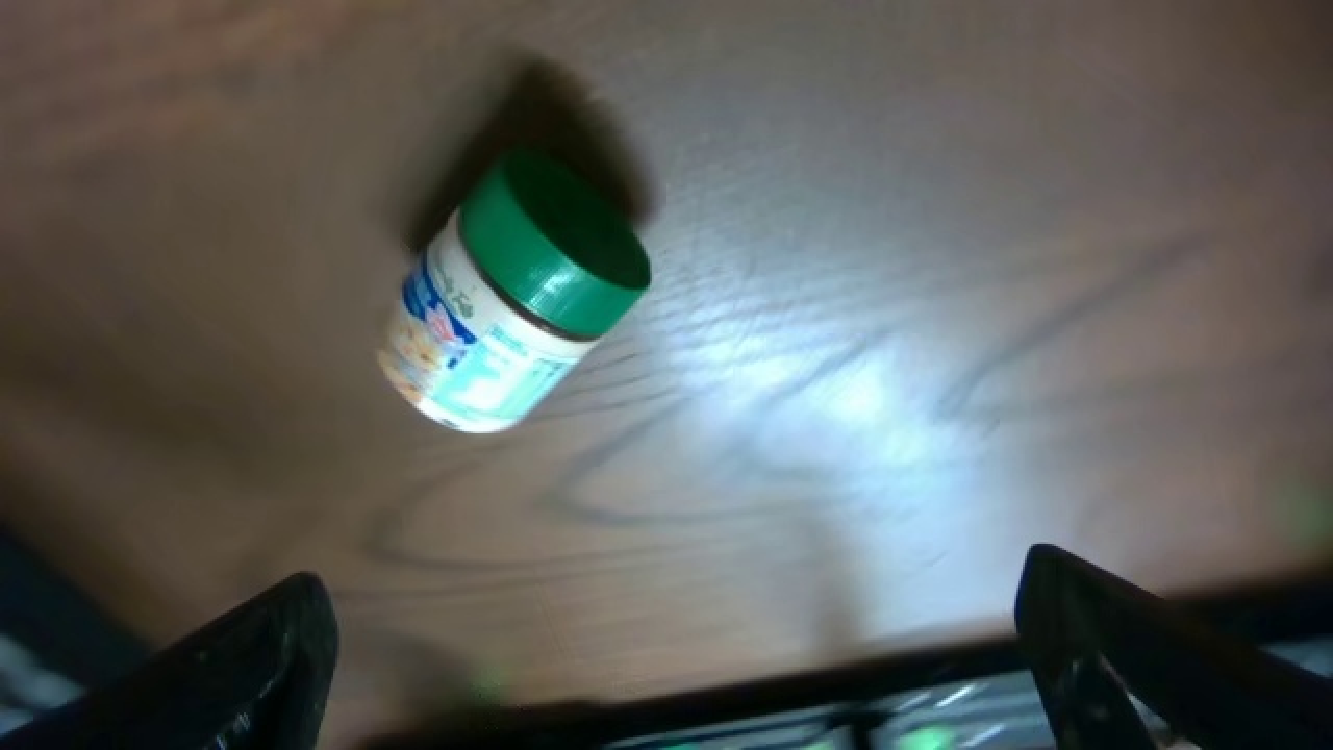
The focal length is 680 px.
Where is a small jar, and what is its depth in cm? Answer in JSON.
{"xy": [530, 278], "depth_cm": 21.1}
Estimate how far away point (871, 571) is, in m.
0.34
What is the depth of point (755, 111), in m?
0.24
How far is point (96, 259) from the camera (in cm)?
29.5
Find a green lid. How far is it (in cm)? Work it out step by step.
Location: (548, 238)
Edge pixels: (481, 184), (628, 307)
Apparent size = sqrt((628 - 481)^2 + (307 - 184)^2) = 192 px
True size ≈ 6.1 cm
Distance from the camera = focal length * true size / apparent size = 680 * 6.1 / 192 = 21.6 cm
